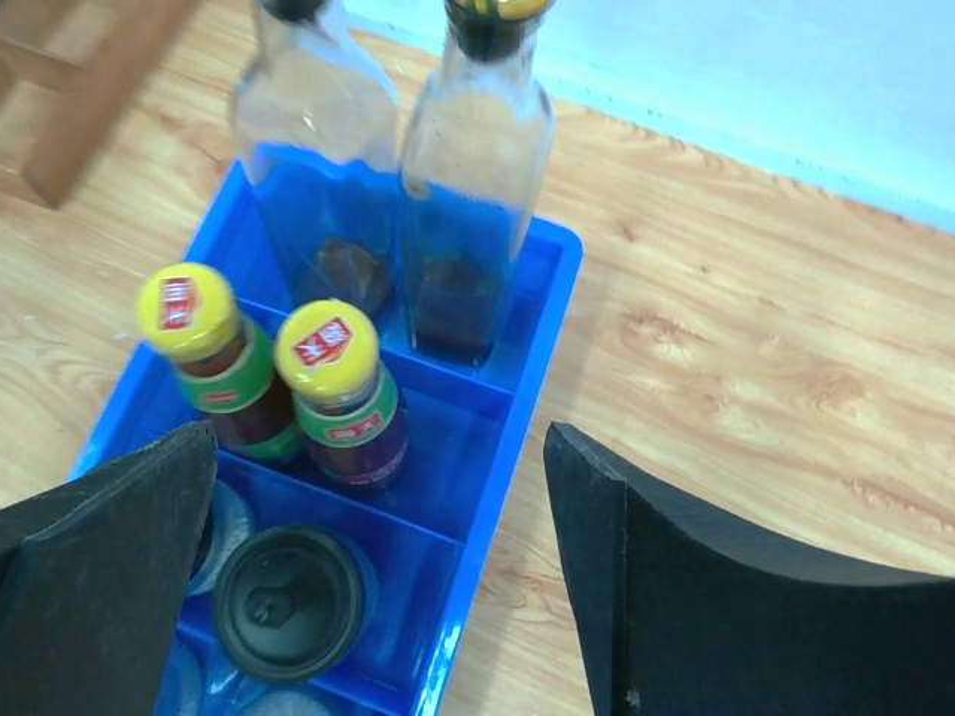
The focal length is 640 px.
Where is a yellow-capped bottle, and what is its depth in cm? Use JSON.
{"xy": [196, 327], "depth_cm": 21.0}
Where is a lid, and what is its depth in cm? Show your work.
Location: (288, 597)
Opposite edges: (214, 604), (364, 604)
Apparent size = 364 - 214 = 150 px
Physical size: about 6.2 cm
Depth = focal length * physical size / apparent size = 640 * 6.2 / 150 = 26.5 cm
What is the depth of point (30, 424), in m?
0.401
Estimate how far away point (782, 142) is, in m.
0.452
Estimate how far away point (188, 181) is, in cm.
45.7
